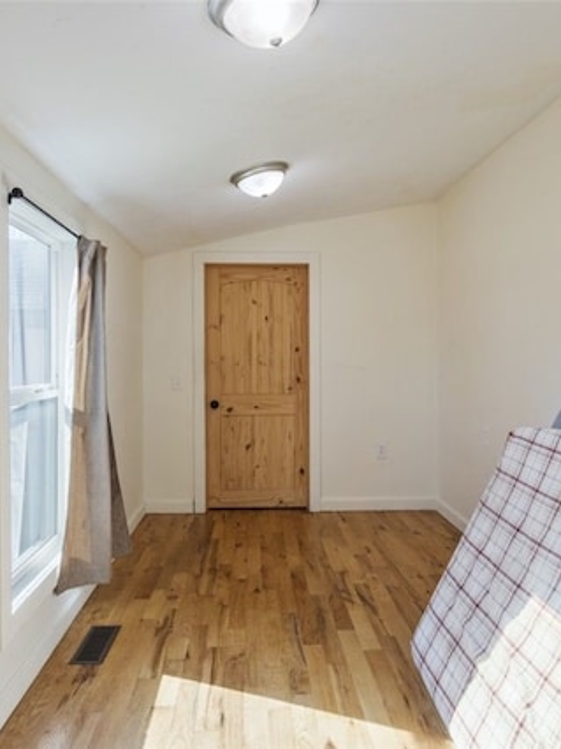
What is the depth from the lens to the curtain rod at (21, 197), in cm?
174.5
